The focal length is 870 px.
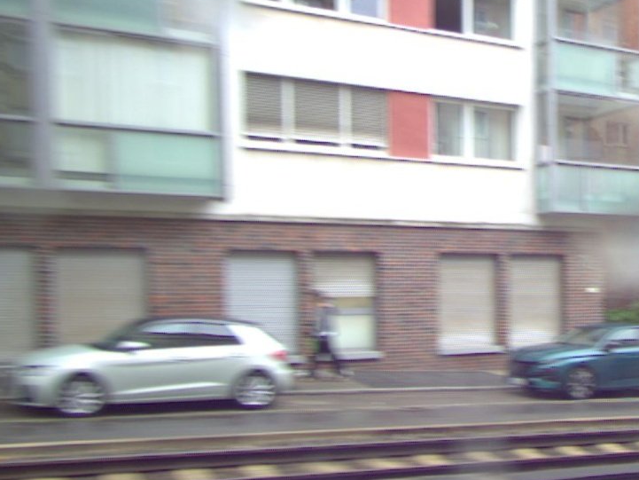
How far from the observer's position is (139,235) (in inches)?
712

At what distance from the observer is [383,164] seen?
2009cm

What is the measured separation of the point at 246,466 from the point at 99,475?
140 centimetres

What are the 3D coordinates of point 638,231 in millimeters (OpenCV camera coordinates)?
(9825, -331, 25928)

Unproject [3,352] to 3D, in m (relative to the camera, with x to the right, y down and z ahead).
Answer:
(-5.72, 2.04, 17.20)

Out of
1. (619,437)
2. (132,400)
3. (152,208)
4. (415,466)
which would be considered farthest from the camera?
(152,208)

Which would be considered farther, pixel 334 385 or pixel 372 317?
pixel 372 317

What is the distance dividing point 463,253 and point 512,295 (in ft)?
5.70

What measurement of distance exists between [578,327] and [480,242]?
3.57 meters

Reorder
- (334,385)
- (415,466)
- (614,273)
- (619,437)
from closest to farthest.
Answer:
(415,466), (619,437), (334,385), (614,273)

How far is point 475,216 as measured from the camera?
68.7ft

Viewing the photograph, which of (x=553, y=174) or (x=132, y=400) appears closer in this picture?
(x=132, y=400)

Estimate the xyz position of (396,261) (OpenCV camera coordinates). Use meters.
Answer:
(1.79, 0.47, 20.08)

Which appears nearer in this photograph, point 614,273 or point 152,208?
point 152,208

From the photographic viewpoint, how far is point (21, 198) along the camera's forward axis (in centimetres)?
1738

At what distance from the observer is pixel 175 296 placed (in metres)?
18.3

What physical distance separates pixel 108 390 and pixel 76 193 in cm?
556

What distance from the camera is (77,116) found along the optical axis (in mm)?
17342

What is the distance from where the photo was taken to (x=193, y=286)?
18.4 meters

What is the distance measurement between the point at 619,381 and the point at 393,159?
23.3ft

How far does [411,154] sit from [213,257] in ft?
16.9

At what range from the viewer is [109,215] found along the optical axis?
17888mm

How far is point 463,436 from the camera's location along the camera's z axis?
10.1 m
